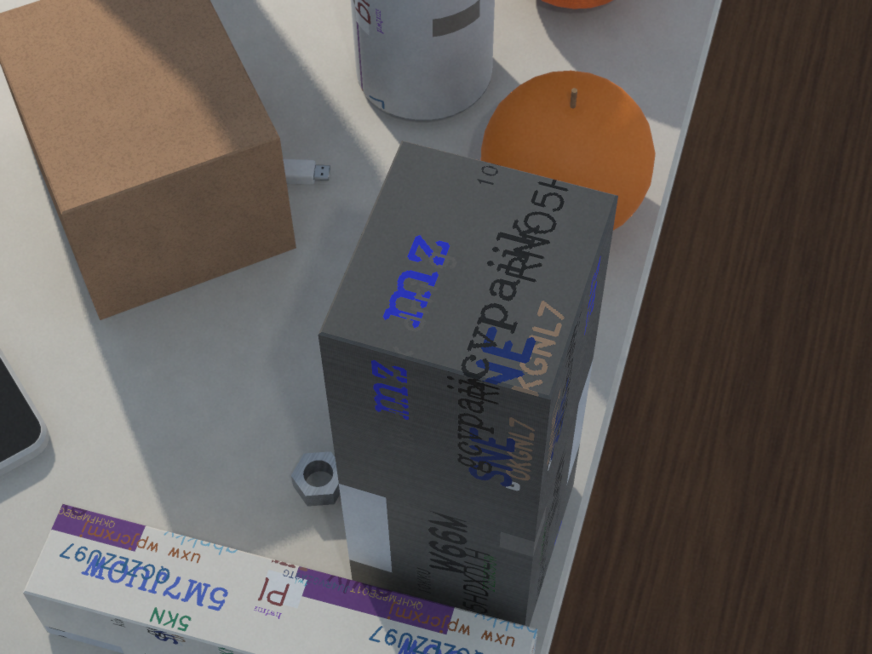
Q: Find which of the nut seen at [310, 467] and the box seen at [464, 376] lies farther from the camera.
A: The nut.
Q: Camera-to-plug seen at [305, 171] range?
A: 719 millimetres.
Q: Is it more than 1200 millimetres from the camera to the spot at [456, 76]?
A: No.
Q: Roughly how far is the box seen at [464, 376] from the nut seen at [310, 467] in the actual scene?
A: 214 millimetres.
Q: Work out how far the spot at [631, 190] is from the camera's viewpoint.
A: 663 millimetres.
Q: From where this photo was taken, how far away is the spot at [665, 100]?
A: 748 millimetres.
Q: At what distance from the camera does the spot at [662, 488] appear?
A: 1555 millimetres.
